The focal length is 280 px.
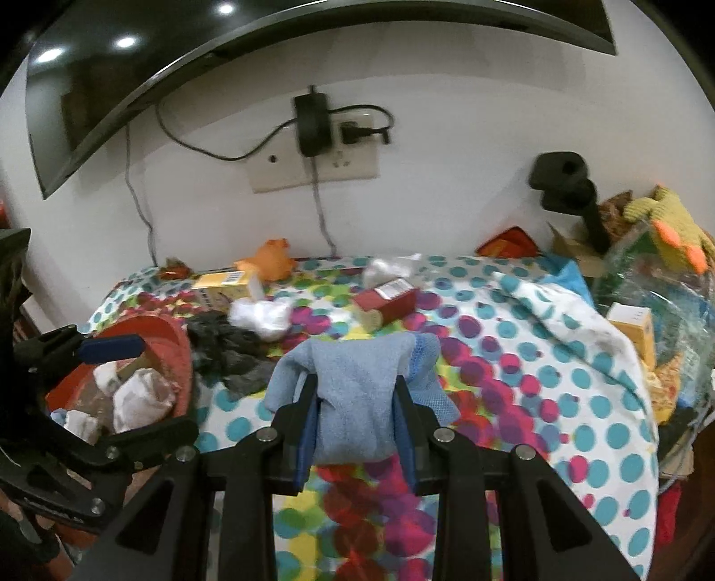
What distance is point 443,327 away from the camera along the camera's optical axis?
265 mm

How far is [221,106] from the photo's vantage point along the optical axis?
0.261 meters

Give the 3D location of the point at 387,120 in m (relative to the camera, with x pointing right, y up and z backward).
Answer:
(0.040, 0.216, -0.261)

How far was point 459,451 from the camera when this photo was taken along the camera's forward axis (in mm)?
67

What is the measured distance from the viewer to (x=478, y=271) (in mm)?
325

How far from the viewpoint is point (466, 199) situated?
311 mm

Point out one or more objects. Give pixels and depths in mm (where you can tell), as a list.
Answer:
- round red woven basket [177,353]
- crumpled black plastic bag [228,353]: 243 mm
- soft pale-blue folded cloth [358,380]: 109 mm

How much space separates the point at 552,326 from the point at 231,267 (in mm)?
467

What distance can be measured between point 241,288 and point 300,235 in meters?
0.134

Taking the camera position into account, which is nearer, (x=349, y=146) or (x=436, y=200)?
(x=349, y=146)

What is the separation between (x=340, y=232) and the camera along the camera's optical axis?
372 mm

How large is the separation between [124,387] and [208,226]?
29.2 centimetres

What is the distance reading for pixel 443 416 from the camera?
0.391 ft

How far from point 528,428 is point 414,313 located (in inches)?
6.52

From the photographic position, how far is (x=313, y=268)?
1.255 ft

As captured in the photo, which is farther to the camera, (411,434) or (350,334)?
(350,334)

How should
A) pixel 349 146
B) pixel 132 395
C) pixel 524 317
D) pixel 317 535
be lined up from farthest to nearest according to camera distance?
pixel 349 146, pixel 524 317, pixel 132 395, pixel 317 535

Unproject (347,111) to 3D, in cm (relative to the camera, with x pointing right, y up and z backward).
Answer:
(-0.5, 22.8, -25.9)
